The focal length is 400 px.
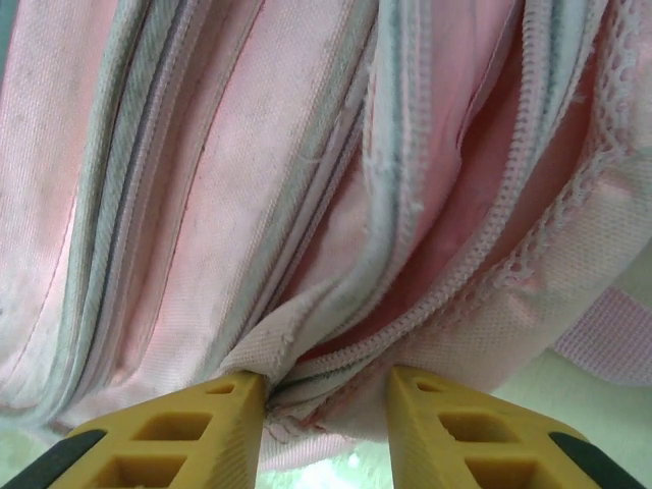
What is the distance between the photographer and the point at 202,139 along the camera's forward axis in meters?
0.097

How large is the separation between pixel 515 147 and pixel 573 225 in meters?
0.019

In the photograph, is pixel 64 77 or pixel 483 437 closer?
pixel 483 437

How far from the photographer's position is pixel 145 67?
3.47 inches

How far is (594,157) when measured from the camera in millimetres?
73

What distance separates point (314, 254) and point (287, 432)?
0.043 metres

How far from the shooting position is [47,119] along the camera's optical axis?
11.3 centimetres

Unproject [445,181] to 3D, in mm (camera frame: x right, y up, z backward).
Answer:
(24, 12, -79)

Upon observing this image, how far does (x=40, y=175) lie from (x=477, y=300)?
124mm

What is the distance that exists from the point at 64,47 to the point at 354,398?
0.120 m

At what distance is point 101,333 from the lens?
11.2 cm

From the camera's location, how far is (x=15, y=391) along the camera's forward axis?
0.438 ft

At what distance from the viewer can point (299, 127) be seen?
0.084 m

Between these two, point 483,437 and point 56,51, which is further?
point 56,51

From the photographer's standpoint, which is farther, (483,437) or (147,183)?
(147,183)

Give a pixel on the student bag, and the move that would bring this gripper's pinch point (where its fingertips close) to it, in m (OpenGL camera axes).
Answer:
(256, 183), offset (-0.016, 0.047, 0.003)

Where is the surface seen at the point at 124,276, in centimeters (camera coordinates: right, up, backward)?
(-5.3, -0.9, -10.6)

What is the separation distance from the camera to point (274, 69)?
0.087 meters
